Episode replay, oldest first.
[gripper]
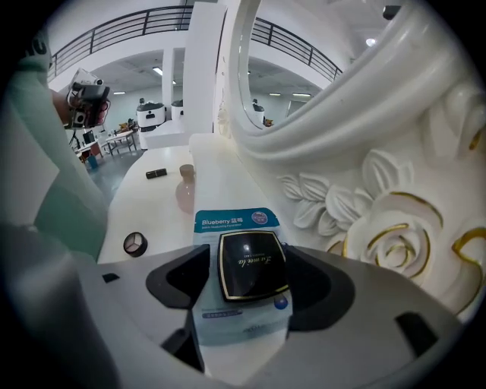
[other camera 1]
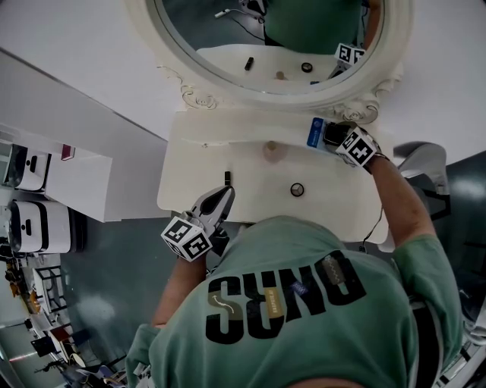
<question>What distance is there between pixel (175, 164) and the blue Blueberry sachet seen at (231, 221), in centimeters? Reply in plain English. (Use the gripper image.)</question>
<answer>In the real scene, pixel (175, 164) and the blue Blueberry sachet seen at (231, 221) are separated by 41.8 centimeters, point to point.</answer>
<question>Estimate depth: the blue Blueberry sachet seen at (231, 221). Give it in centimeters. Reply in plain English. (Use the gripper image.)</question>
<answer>From where the picture was taken, the blue Blueberry sachet seen at (231, 221) is about 15.1 centimeters away.</answer>
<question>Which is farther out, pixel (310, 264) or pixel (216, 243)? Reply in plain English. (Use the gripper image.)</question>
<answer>Of pixel (310, 264) and pixel (216, 243), the more remote from the camera is pixel (216, 243).</answer>
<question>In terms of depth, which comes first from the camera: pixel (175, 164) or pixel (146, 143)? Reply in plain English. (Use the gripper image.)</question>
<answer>Measured from the camera, the closer of pixel (175, 164) and pixel (146, 143) is pixel (175, 164).</answer>
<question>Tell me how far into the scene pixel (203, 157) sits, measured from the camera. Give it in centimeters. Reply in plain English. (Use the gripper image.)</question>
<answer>The image puts pixel (203, 157) at a depth of 30.5 centimeters.</answer>
